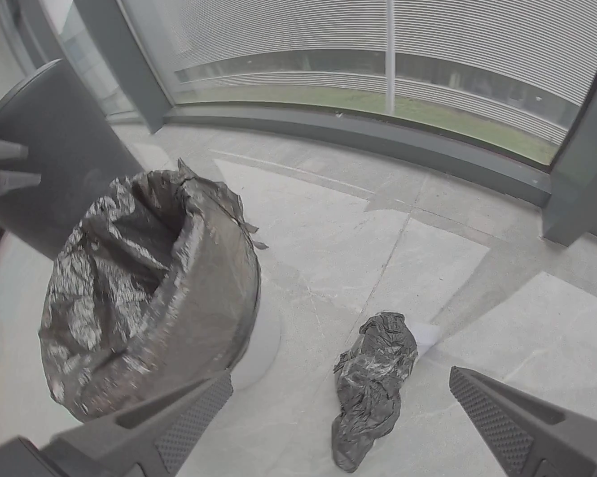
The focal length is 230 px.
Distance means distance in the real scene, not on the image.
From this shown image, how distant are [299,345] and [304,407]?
8.9cm

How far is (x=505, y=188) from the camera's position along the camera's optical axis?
36.0 cm

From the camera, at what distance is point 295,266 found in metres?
0.402

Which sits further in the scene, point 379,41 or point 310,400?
point 379,41

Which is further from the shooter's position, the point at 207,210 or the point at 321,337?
the point at 321,337

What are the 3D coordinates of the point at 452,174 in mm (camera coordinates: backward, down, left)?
(-425, -144, -323)

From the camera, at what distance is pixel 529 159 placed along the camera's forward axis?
0.335m

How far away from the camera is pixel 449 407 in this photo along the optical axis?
21.9 cm

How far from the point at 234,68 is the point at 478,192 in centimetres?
76.3

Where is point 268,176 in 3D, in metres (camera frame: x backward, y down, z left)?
(-0.562, -0.149, 0.074)

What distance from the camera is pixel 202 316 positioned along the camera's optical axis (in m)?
0.149

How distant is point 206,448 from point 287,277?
1.011 ft

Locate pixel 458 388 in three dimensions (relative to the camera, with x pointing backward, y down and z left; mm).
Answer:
(-72, 63, -66)

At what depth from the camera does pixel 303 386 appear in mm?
291

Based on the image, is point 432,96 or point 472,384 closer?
point 472,384

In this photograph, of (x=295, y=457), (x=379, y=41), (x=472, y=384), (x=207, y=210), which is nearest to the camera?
(x=472, y=384)

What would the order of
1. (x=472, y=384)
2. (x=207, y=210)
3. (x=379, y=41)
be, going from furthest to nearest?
(x=379, y=41), (x=207, y=210), (x=472, y=384)

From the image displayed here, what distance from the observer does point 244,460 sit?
0.818 feet

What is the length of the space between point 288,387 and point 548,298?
0.441 metres

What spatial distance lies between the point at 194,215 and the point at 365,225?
315 mm

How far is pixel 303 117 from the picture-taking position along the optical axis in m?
0.602

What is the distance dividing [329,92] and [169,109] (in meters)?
0.877

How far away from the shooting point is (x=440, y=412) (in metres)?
0.219
